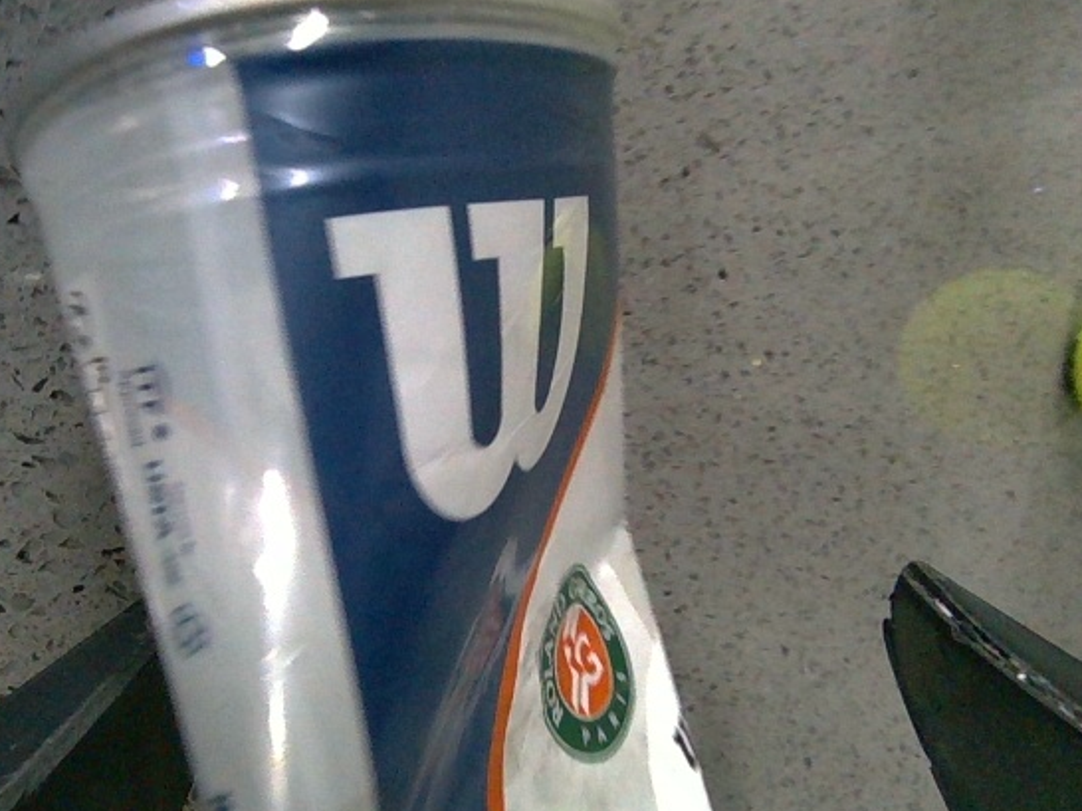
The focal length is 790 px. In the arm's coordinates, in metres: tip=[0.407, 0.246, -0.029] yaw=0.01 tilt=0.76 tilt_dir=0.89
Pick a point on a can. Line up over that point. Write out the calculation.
Can: at (320, 187)
Where the gripper would land: (367, 531)
Error right in the image ≈ -0.039 m
Error up in the image ≈ 0.039 m
Image right, in the arm's axes = (cos(yaw), sin(yaw)) = (cos(0.01), sin(0.01)) = (1.000, 0.010)
Image up, in the arm's axes = (-sin(yaw), cos(yaw)) = (-0.010, 1.000)
Move = error right × image right + error up × image up = -0.039 × (1.000, 0.010) + 0.039 × (-0.010, 1.000) = (-0.039, 0.039) m
Target = tip + move = (0.407, 0.246) + (-0.039, 0.039) = (0.368, 0.285) m
Length of the move = √((-0.039)² + 0.039²) = 0.055 m
Already lined up (within 0.02 m)? 0.055 ≥ 0.02, so no
